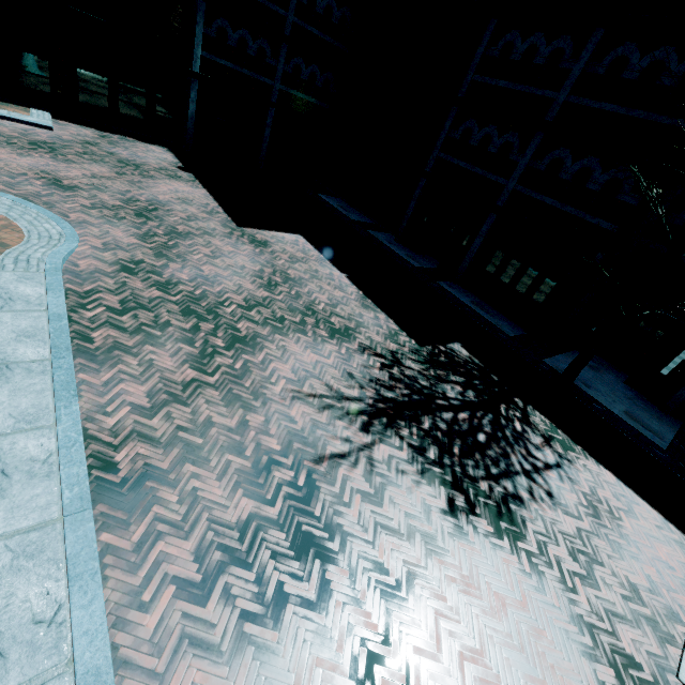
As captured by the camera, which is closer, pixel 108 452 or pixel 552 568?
pixel 108 452

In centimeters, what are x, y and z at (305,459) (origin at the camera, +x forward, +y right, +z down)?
(518, -56, 177)

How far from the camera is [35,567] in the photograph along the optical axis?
3.09 m

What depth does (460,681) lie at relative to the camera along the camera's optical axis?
3623mm

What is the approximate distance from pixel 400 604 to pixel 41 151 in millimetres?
15862

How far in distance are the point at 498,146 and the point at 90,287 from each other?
45.8ft

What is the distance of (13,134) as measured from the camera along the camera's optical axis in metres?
11.6

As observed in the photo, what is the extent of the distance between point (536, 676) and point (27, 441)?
6401mm

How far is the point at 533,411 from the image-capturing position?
864cm

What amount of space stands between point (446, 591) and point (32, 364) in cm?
629

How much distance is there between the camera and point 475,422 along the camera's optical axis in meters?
7.43

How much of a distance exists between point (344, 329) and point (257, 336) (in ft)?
7.79

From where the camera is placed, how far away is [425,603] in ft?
13.5

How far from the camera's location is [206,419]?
515 cm

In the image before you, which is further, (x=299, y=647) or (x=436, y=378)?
(x=436, y=378)

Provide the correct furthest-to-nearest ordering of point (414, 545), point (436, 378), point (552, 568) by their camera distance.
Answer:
point (436, 378), point (552, 568), point (414, 545)

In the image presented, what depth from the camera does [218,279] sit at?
8.55m

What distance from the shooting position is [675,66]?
9180 mm

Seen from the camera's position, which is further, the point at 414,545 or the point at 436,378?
the point at 436,378

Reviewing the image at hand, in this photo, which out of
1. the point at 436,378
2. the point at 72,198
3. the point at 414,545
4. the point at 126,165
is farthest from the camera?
the point at 126,165

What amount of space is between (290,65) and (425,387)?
1906 centimetres

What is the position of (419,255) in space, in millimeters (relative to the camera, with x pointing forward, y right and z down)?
(16562, 3701, -4218)

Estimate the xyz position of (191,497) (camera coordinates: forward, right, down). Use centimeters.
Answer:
(418, -185, 189)
